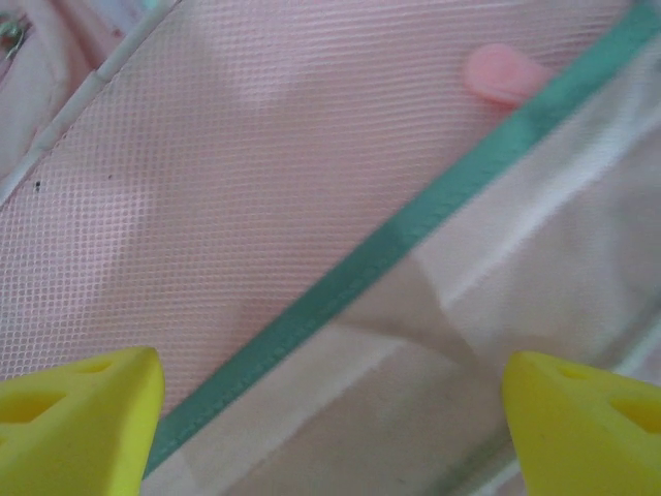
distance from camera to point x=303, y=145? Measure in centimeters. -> 11.4 cm
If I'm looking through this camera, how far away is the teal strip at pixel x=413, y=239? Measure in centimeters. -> 10.4 cm
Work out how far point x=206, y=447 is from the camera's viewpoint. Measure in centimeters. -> 11.0 cm
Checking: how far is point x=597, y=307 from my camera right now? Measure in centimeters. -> 9.7 cm
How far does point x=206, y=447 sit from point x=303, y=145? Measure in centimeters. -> 8.8 cm
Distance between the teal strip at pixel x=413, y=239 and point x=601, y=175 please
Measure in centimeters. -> 4.7 cm
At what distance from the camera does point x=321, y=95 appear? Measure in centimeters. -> 11.3 cm
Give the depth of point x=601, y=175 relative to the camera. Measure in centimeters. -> 9.7 cm
